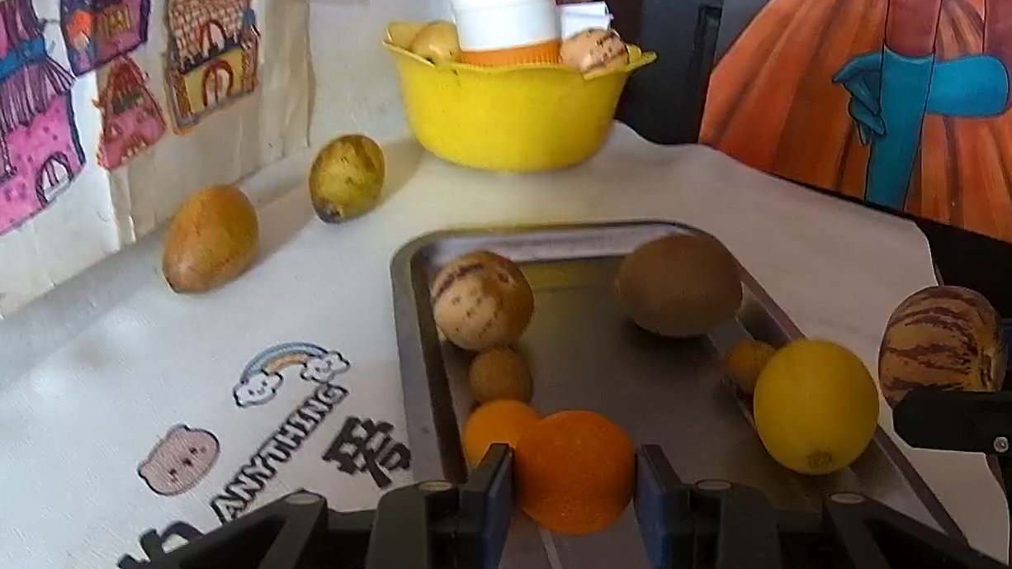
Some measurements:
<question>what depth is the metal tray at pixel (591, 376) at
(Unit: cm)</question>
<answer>29.4cm</answer>
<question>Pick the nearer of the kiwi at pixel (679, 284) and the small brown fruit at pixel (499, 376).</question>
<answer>The small brown fruit</answer>
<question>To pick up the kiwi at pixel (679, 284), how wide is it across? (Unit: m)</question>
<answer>0.067m</answer>
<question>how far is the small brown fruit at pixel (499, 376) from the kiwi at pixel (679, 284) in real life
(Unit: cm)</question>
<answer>10.5cm</answer>
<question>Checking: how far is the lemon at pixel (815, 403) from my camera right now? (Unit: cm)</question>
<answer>22.8cm</answer>
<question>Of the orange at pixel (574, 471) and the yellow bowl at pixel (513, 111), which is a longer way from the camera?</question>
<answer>The yellow bowl</answer>
